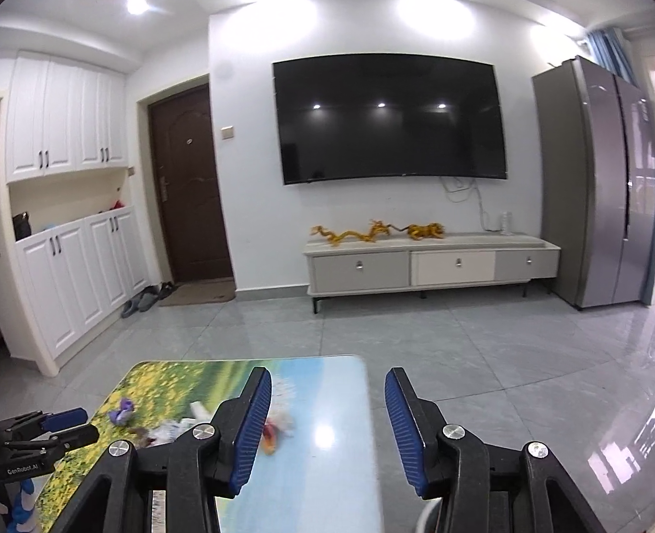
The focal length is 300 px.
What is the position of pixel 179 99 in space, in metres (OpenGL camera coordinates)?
(-1.445, 1.695, -2.327)

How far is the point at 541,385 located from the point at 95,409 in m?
2.14

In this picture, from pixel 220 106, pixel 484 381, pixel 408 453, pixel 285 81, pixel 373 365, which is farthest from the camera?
pixel 220 106

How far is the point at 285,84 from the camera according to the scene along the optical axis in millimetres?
1674

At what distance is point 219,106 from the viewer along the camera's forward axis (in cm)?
180.6

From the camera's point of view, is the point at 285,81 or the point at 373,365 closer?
the point at 373,365

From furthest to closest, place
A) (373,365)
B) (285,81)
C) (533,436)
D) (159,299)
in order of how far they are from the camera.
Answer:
1. (159,299)
2. (285,81)
3. (373,365)
4. (533,436)

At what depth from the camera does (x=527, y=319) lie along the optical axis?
1485 millimetres

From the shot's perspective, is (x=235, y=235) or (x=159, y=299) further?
(x=159, y=299)

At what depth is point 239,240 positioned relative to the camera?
2.09 metres

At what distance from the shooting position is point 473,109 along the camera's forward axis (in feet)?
5.39

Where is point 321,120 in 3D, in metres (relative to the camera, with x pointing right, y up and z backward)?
(-0.041, 0.944, -1.743)

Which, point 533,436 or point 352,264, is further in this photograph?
point 352,264

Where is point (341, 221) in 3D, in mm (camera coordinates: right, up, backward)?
(96, 309, -1999)

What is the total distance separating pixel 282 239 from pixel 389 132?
103.6cm

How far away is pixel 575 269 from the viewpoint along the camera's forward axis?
1.50 metres

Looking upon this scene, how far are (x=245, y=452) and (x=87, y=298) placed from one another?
252.3 cm

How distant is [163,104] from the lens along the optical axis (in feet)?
7.67

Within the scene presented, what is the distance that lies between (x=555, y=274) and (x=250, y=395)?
2.35m

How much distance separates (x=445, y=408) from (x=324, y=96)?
1.85 m

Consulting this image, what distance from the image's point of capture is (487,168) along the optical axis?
176.3cm

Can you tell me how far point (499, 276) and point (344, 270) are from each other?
41.51 inches

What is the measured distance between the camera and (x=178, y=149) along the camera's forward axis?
2492 millimetres
